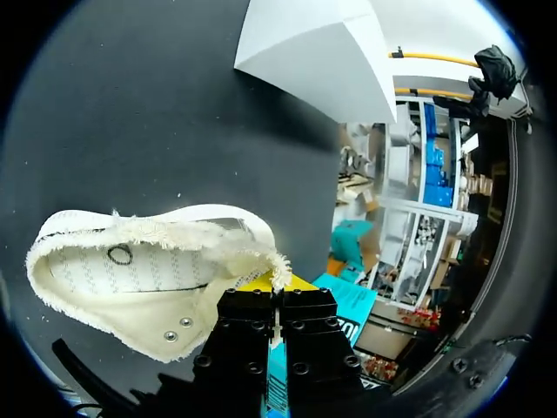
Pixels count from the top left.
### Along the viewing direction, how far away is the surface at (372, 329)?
279.3 cm

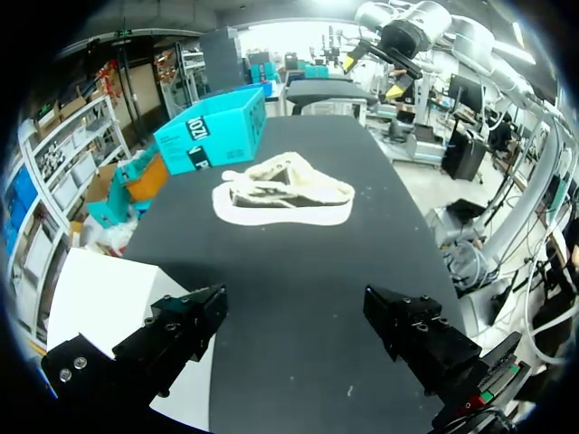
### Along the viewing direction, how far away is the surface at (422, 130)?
151.3 cm

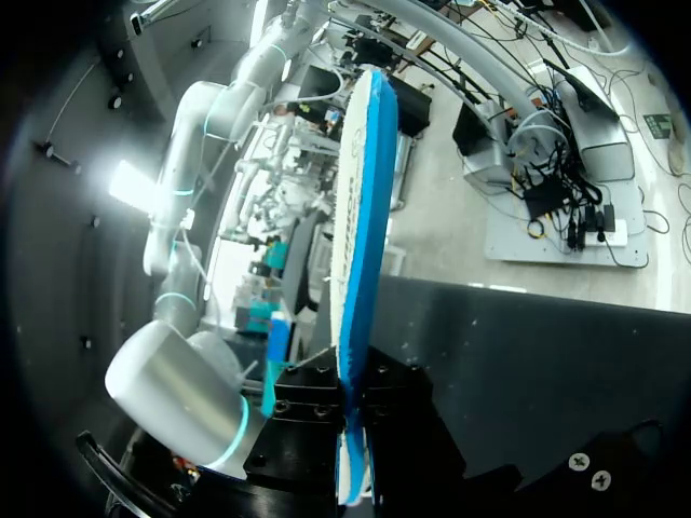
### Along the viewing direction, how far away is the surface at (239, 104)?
34.7 cm

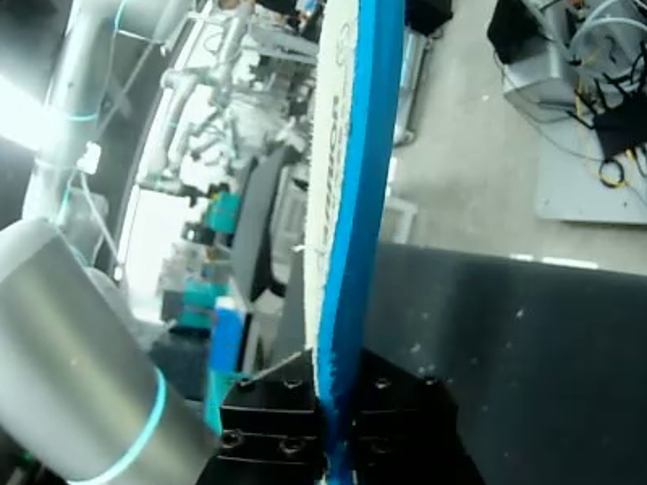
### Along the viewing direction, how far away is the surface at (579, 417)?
16.2 cm

